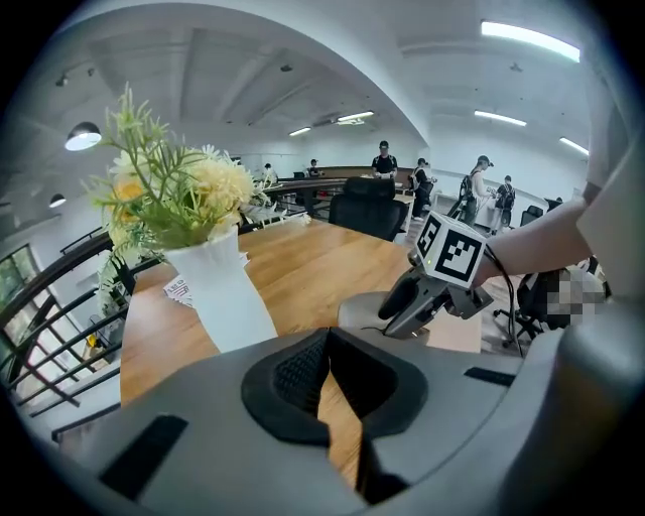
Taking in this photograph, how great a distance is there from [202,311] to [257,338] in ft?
0.266

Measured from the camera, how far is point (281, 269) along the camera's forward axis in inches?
19.11

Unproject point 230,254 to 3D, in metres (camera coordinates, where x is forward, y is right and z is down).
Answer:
(0.139, -0.095, -0.001)

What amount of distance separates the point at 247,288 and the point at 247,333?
60 millimetres

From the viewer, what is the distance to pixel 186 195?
0.303 ft

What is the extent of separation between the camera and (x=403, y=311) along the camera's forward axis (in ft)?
0.657

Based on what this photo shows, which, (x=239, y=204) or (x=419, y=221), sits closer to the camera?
(x=239, y=204)

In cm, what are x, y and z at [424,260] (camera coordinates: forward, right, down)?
(17.4, 12.8, 0.7)

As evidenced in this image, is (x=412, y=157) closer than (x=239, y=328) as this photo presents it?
No

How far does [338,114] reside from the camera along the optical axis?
409.0 centimetres

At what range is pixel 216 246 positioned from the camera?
121 mm

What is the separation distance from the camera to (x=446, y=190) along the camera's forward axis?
389.4 cm

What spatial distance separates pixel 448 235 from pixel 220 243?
0.779 feet

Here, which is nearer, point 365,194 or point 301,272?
point 301,272

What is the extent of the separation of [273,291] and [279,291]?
0.016 m

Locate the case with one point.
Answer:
(363, 306)

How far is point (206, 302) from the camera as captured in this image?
5.50 inches

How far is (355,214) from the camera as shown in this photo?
100.5 cm
